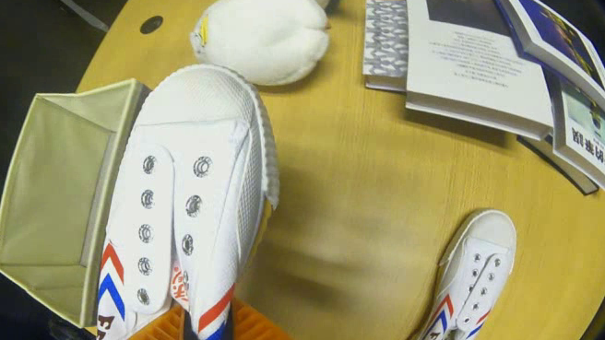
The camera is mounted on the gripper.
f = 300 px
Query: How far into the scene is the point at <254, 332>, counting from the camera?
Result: 10.3 centimetres
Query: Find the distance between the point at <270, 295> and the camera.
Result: 31.4 centimetres
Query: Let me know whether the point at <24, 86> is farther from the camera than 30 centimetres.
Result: yes
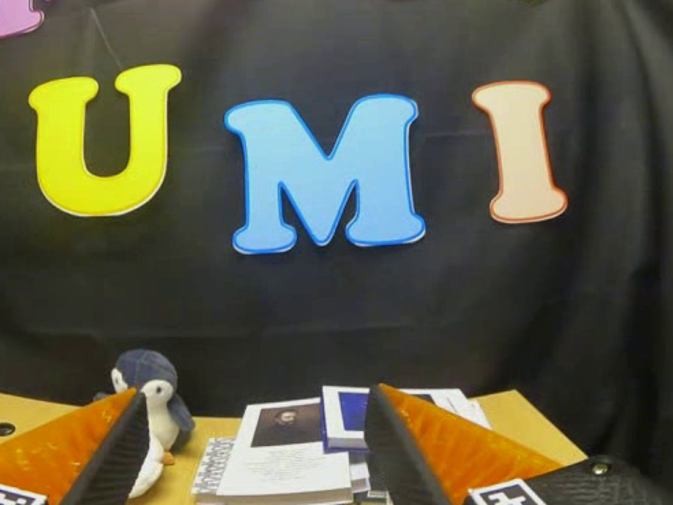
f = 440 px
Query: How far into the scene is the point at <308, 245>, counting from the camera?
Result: 75.7 centimetres
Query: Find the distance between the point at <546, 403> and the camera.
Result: 87.2 centimetres
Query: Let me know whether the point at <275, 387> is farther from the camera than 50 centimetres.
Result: yes
